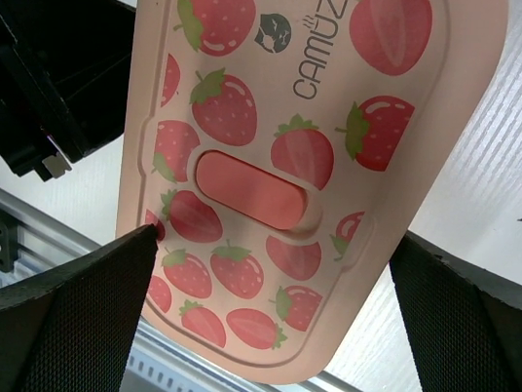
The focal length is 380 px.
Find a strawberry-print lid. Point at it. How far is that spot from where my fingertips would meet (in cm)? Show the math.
Where the fingertips would meet: pixel (268, 230), depth ≈ 14.9 cm
Strawberry-print lid: pixel (303, 60), depth ≈ 10.1 cm
Forward = object depth − fingertip depth = 10.1 − 14.9 = -4.8 cm
Right of the fingertips ≈ 1.0 cm
Down from the fingertips ≈ -5.1 cm
Straight-line distance = √(forward² + right² + down²) = √((-4.8)² + 1.0² + (-5.1)²) = 7.1 cm
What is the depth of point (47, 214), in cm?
33.1
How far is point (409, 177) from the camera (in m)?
0.105
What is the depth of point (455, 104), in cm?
9.4
